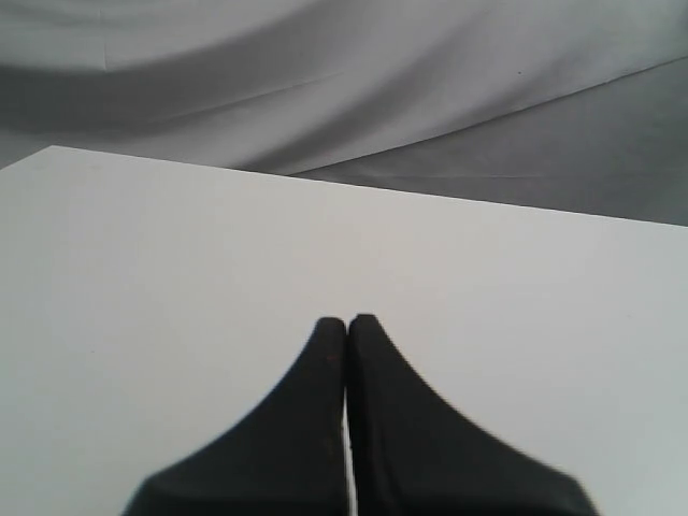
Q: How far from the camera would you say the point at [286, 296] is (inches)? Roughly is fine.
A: 19 in
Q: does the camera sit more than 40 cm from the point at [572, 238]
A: yes
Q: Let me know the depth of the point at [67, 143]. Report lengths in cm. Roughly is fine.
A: 129 cm
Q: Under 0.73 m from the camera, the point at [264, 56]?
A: no
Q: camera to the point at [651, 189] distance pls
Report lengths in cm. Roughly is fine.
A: 126 cm
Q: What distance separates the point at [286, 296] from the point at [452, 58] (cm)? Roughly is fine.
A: 83 cm
